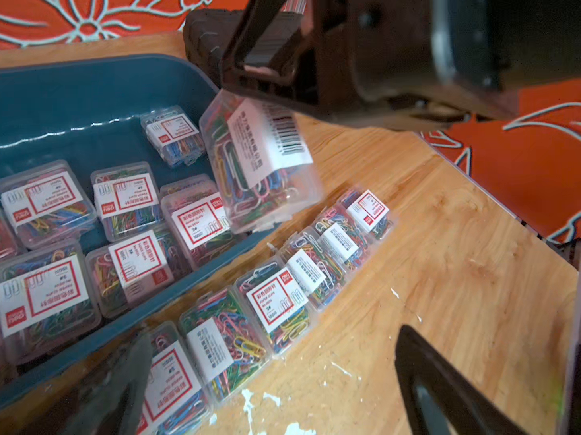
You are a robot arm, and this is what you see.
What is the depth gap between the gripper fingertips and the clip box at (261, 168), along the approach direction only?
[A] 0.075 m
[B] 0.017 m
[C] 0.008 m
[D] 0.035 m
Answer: A
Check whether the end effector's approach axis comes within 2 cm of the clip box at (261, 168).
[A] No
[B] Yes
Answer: A
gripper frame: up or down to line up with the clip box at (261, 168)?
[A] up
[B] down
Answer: A
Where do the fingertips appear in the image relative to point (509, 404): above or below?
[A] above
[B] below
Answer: A
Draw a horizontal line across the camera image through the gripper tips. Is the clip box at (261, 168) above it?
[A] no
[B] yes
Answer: B
